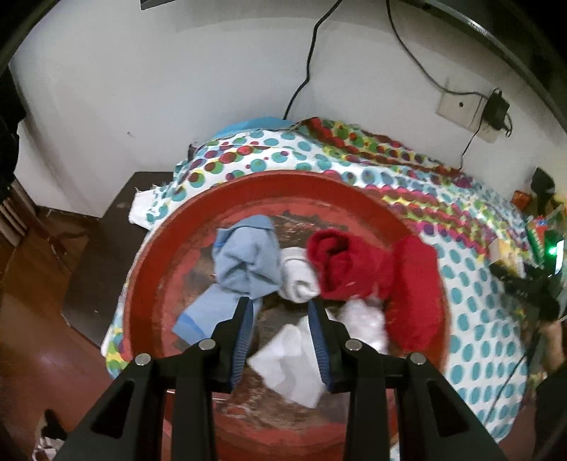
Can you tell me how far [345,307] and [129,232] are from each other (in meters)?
0.499

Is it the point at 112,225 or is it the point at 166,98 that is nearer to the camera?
the point at 166,98

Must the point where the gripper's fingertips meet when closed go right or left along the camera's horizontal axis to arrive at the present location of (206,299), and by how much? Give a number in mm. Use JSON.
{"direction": "left", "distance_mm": 63}

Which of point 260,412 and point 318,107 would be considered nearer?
point 260,412

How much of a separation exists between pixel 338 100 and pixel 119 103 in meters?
0.544

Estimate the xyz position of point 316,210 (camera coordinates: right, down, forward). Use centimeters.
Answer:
(4.8, -4.5, 27.8)

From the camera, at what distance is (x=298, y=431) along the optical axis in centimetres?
14.2

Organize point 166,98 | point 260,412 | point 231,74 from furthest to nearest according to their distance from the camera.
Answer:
1. point 166,98
2. point 231,74
3. point 260,412

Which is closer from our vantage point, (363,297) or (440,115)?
(363,297)

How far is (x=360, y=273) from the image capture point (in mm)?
157

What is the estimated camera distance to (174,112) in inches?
15.45

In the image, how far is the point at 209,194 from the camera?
0.798ft

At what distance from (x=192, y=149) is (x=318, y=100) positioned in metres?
0.263

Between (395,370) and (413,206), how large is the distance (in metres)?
0.303

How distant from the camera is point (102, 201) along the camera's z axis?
0.764 m

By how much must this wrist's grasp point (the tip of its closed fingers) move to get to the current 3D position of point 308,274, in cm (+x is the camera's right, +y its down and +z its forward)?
(2.4, -1.1, 4.2)

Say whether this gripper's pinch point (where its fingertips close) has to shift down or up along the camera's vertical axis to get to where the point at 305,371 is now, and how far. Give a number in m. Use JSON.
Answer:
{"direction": "down", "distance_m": 0.056}

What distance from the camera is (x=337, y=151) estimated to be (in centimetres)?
35.7

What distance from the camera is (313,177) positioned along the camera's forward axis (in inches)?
10.32

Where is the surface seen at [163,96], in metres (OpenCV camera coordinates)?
(-0.264, -0.337, 0.358)

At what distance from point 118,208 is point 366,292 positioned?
2.042 feet

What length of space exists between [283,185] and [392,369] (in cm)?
24.5

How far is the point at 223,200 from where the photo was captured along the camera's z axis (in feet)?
0.855

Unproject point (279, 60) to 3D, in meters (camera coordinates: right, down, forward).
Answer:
(0.000, -0.323, 0.280)

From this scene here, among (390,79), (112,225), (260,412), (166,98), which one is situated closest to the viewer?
(260,412)

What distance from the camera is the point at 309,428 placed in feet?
0.470

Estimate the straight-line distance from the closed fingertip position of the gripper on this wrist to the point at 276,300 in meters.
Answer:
0.086
